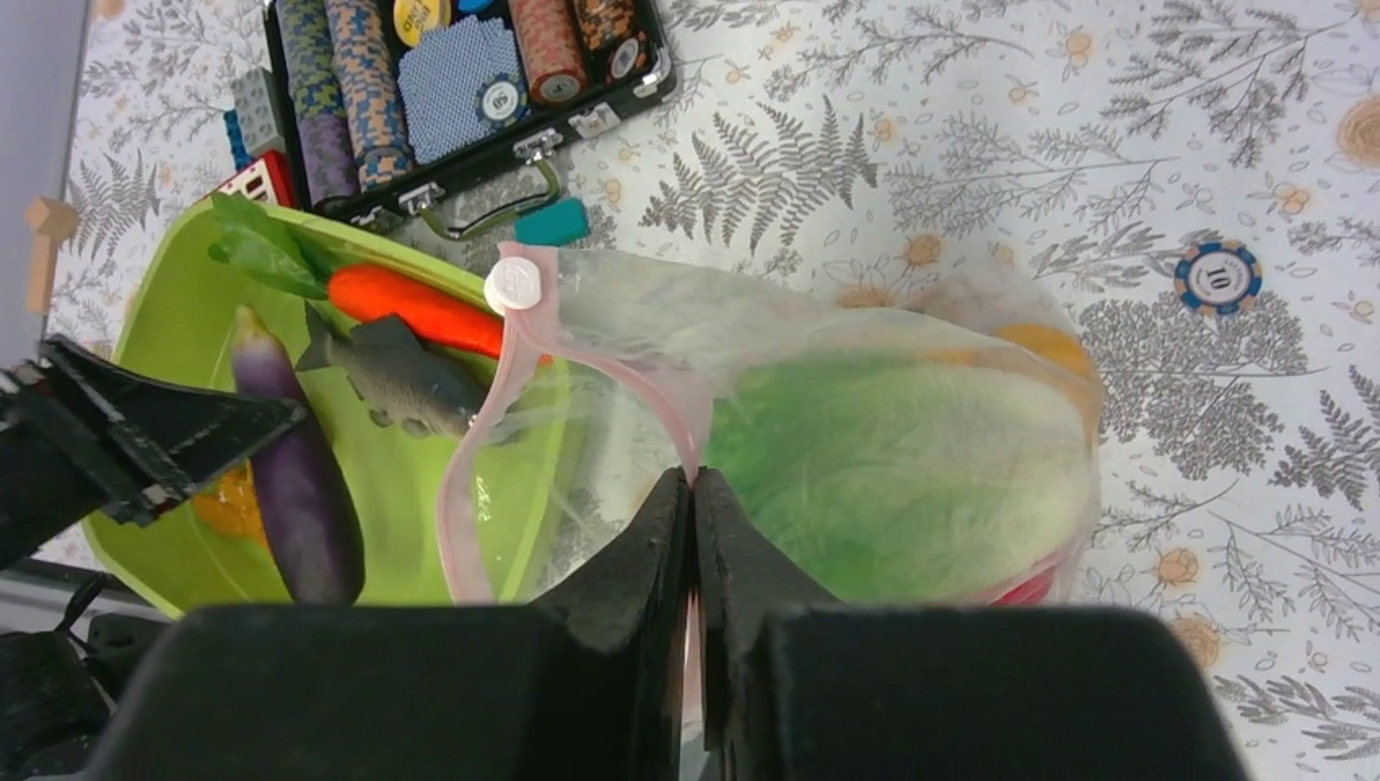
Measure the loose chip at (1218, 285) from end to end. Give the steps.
Actual span ~ 4.1 cm
Endpoints: (1218, 241), (1218, 316)
Span in pixels = 316 - 241 = 75 px
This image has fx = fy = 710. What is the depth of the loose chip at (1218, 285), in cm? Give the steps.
Depth = focal length * actual span / span in pixels = 710 * 4.1 / 75 = 38.8 cm
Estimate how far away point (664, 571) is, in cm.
9.1
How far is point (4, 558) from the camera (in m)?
0.327
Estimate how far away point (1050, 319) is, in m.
0.400
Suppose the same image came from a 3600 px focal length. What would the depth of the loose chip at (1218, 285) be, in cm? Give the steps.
Depth = focal length * actual span / span in pixels = 3600 * 4.1 / 75 = 196.8 cm
